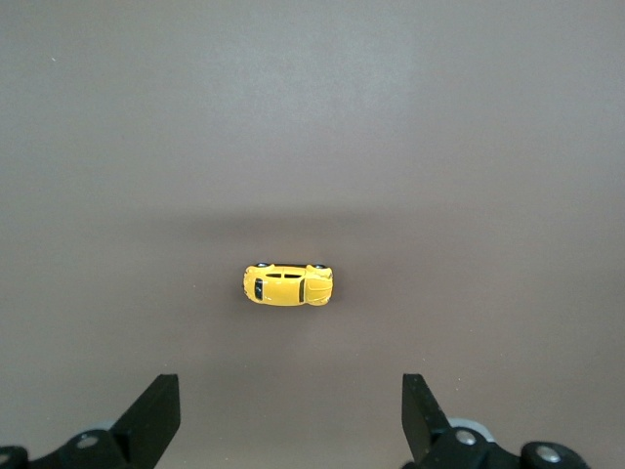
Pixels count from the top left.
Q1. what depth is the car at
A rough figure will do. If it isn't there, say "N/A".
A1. 0.42 m

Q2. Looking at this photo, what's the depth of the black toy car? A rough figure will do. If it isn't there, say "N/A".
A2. N/A

